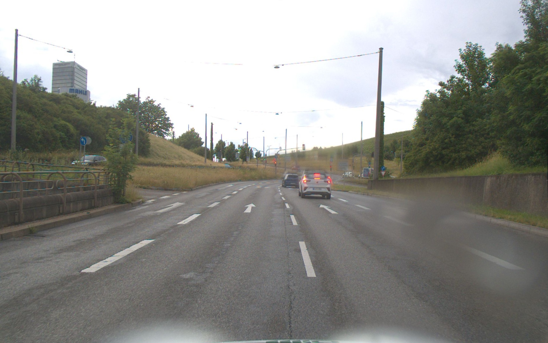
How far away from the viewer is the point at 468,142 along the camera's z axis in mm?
29333

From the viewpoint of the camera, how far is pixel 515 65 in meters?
18.8

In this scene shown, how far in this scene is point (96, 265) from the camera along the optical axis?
23.3 feet

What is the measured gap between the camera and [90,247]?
891cm

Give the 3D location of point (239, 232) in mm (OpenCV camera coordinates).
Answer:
(-921, 1437, 10888)

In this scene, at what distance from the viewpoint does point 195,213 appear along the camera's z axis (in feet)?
51.4

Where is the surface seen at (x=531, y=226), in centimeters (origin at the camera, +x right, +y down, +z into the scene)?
(652, 141, 1189)

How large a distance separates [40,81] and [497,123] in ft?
217

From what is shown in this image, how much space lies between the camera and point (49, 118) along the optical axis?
5242cm

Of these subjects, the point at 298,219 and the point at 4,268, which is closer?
the point at 4,268

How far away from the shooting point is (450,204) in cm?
1898

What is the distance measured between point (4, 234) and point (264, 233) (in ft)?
18.7

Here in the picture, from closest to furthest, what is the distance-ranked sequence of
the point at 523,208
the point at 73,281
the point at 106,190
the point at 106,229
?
the point at 73,281 → the point at 106,229 → the point at 523,208 → the point at 106,190

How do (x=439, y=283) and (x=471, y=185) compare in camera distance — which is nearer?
(x=439, y=283)

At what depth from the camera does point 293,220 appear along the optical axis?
13.8m

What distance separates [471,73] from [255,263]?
28.7 m

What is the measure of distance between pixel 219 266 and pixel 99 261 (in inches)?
80.6

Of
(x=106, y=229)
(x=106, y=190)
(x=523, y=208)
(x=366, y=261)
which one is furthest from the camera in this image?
(x=106, y=190)

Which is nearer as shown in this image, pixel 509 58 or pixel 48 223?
pixel 48 223

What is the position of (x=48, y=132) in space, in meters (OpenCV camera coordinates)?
(-24.39, -3.67, 48.76)

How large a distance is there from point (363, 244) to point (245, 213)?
7.29 m

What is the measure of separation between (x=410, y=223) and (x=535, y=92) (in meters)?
7.56

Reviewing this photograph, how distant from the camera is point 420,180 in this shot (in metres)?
27.3
